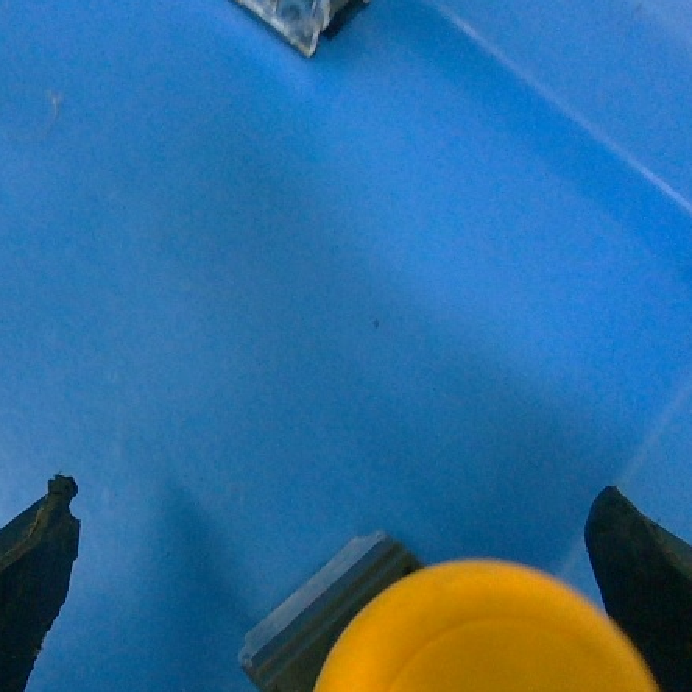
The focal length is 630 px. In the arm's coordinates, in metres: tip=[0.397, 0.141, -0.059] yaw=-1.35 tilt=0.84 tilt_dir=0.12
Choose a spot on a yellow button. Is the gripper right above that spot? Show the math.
Yellow button: pixel (485, 649)
Spot straight below the gripper: (296, 531)
Gap right in the image ≈ 0.011 m
Gap up in the image ≈ -0.017 m
Image right, in the arm's axes = (cos(yaw), sin(yaw)) = (cos(-1.35), sin(-1.35)) = (0.219, -0.976)
Image up, in the arm's axes = (-sin(yaw), cos(yaw)) = (0.976, 0.219)
Move = gap right * image right + gap up * image up = 0.011 * (0.219, -0.976) + (-0.017) * (0.976, 0.219) = (-0.014, -0.014) m
Target = tip + move = (0.397, 0.141) + (-0.014, -0.014) = (0.383, 0.127) m
Length of the move = sqrt((-0.014)^2 + (-0.014)^2) = 0.01980 m
Lined up (within 0.02 m)? 0.01980 < 0.02, so yes
